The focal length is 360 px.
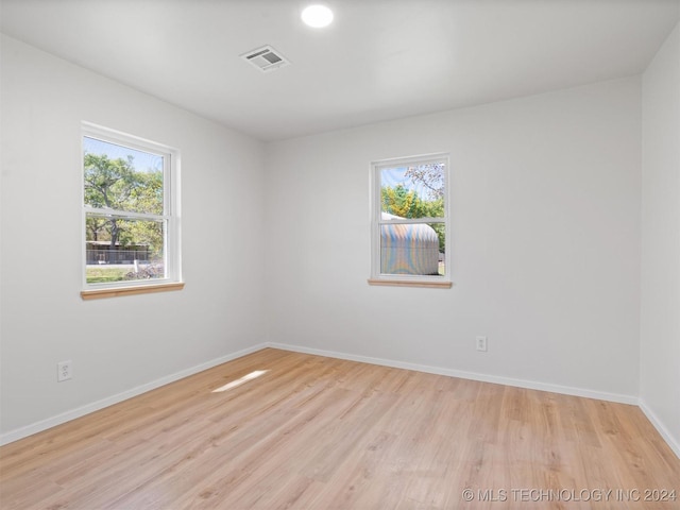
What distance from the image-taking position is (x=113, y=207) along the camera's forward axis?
9.56 ft

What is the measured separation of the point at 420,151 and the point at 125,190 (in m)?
2.67

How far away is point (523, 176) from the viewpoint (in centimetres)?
308

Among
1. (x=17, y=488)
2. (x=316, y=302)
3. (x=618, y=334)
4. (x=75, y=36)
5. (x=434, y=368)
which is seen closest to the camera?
(x=17, y=488)

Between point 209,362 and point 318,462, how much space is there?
6.65 feet

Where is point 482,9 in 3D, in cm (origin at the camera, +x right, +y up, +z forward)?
(77, 133, 196)

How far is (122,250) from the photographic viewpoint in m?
3.01

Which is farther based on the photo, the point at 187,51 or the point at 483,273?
the point at 483,273

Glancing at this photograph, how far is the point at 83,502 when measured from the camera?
5.54ft

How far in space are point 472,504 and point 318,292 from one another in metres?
2.69

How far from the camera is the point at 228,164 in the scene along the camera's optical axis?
389 cm

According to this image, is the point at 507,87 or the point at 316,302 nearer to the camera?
the point at 507,87

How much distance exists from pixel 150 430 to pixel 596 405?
3.20 metres

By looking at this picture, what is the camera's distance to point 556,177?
296cm

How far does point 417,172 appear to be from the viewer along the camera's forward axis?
144 inches

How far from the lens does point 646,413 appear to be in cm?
255

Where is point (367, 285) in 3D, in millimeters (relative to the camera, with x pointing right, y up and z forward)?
(287, -321, 3818)

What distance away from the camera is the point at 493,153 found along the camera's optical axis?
320cm

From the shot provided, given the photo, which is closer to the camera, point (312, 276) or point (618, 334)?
point (618, 334)

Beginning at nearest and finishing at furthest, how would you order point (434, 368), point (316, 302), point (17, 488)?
point (17, 488), point (434, 368), point (316, 302)

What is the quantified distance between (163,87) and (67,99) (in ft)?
2.20

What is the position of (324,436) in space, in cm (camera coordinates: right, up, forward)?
(-10, -115, 230)

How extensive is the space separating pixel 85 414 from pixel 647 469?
11.6ft
